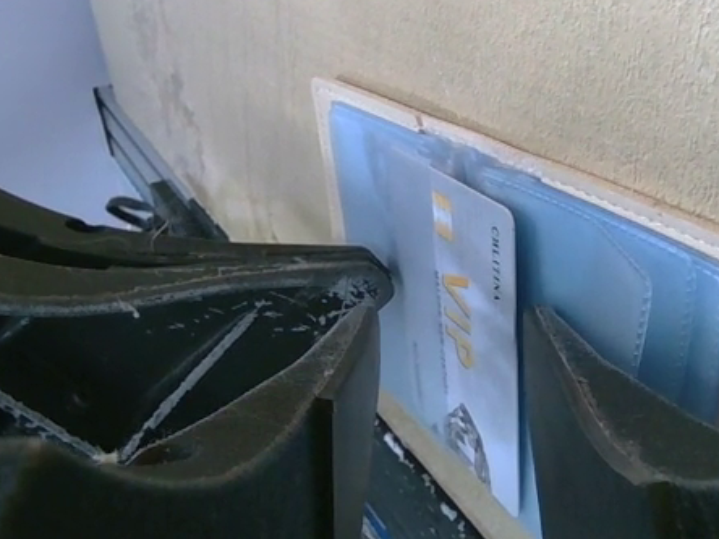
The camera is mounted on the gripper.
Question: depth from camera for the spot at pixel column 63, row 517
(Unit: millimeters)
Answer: 38

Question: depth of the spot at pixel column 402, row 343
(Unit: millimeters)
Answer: 218

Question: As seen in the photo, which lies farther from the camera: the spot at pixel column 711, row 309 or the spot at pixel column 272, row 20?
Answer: spot at pixel column 272, row 20

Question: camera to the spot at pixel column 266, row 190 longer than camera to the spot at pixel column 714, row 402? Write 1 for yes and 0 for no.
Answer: 1

